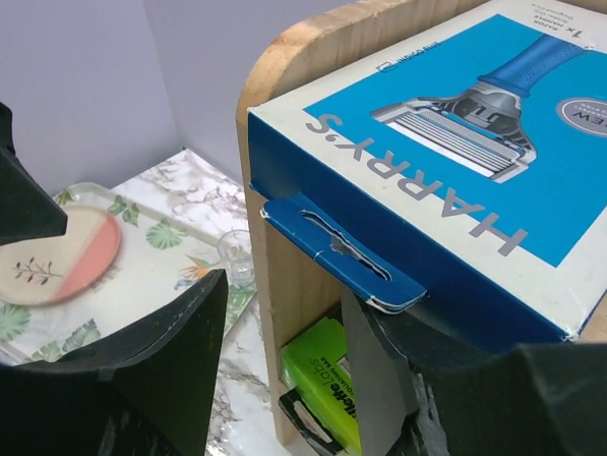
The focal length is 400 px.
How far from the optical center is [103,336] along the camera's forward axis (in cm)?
56.8

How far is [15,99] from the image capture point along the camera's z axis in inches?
24.33

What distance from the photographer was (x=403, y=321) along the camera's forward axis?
0.309ft

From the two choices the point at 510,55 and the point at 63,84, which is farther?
the point at 63,84

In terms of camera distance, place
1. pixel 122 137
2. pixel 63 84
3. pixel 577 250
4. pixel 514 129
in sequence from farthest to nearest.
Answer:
pixel 122 137 → pixel 63 84 → pixel 514 129 → pixel 577 250

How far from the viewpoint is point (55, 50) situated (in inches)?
24.57

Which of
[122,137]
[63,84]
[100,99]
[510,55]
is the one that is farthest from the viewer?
[122,137]

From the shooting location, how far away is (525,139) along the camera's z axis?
12.9 cm

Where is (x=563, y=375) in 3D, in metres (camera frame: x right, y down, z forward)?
(0.021, 0.012, 0.033)

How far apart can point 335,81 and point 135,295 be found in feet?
1.845

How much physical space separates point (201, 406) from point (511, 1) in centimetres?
22.9

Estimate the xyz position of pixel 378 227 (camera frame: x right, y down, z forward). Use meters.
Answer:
(0.021, 0.000, 0.114)

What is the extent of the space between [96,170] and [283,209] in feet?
2.557

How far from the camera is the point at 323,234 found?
0.124m

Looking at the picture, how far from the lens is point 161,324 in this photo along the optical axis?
3.66 inches

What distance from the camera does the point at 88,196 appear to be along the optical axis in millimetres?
756

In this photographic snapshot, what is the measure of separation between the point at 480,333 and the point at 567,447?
0.081 metres

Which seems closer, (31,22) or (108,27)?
(31,22)

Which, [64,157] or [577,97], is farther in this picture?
[64,157]

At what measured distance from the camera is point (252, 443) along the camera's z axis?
486 millimetres

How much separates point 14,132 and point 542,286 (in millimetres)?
781

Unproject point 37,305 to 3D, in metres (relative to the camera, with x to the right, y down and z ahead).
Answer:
(-0.404, 0.118, 0.595)
